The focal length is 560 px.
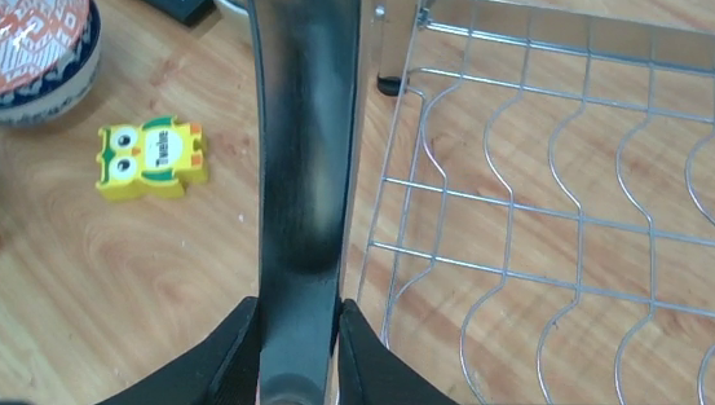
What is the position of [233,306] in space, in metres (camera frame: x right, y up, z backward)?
(-0.075, -0.062, -0.328)

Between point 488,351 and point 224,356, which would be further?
point 488,351

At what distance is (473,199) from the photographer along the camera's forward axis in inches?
14.51

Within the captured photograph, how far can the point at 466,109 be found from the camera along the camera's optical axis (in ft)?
1.321

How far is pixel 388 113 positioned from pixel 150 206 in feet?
0.575

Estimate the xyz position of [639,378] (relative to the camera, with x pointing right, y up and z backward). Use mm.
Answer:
(159, -100, -317)

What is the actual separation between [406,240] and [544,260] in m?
0.086

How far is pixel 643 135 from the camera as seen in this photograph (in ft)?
1.305

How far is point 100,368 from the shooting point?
30.6 cm

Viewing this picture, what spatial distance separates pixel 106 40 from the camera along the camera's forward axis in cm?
42.4

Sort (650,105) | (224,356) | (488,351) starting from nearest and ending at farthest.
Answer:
(224,356) < (488,351) < (650,105)

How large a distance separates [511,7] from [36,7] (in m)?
0.340

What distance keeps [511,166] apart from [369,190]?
0.320ft

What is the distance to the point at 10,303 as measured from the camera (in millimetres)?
323

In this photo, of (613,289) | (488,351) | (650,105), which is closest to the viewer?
(488,351)

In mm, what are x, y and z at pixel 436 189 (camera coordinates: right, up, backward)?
(51, 8, -370)

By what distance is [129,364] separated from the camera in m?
0.308

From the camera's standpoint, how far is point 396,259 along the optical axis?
1.133 feet

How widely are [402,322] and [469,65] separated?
204 mm

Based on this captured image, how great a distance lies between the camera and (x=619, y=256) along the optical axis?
0.353 m

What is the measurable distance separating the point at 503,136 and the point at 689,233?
13.1cm

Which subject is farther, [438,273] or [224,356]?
[438,273]

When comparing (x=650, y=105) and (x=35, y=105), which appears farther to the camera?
(x=650, y=105)
